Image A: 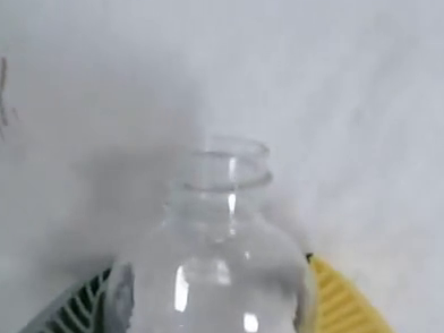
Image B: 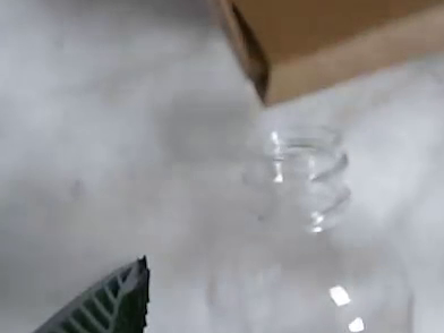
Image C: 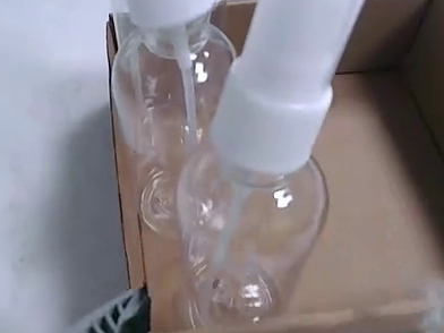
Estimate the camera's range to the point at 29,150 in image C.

Estimated at 237 mm.

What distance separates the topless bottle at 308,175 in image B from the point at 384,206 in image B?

~21 mm

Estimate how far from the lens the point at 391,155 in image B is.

Estimated at 124 mm.

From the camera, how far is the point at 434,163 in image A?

Maybe 129 mm.

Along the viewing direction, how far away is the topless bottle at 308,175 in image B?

About 124 mm from the camera.

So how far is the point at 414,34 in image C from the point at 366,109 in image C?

The distance is about 42 mm.

